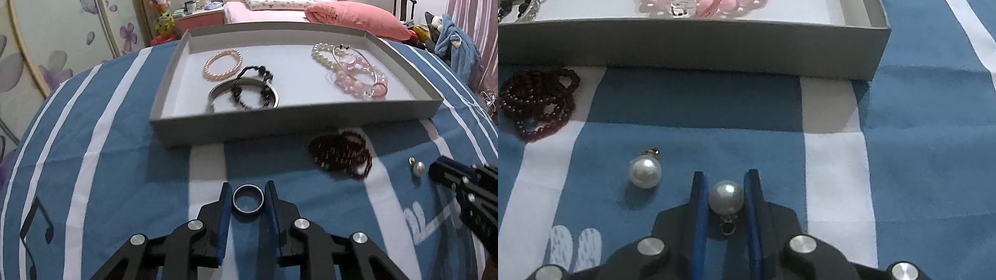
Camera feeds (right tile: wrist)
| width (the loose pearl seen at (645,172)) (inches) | 0.5 |
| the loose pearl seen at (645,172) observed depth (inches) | 4.9 |
